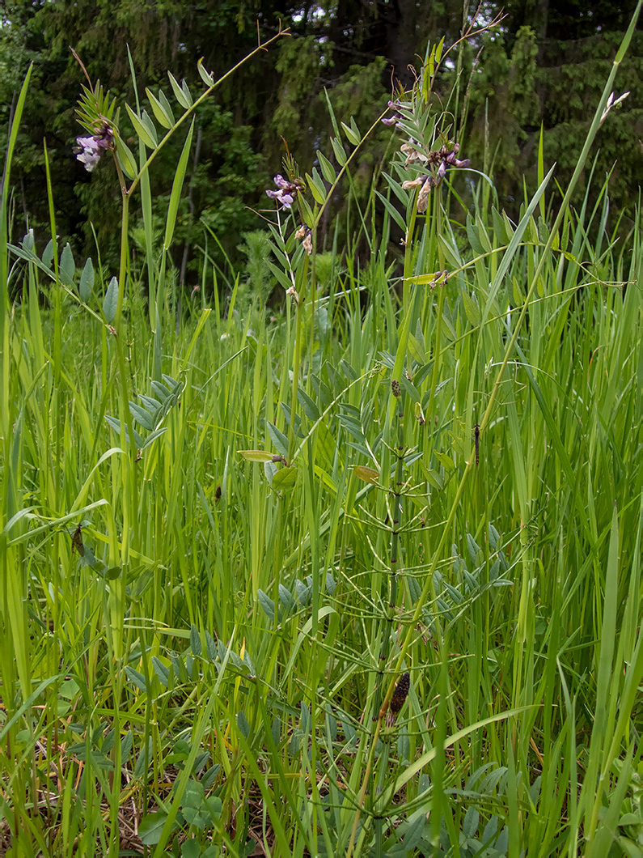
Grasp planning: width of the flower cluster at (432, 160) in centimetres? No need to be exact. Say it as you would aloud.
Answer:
Three centimetres.
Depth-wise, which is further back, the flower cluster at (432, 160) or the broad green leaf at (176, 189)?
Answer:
The broad green leaf.
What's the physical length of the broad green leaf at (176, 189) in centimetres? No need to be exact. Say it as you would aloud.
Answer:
Seven centimetres.
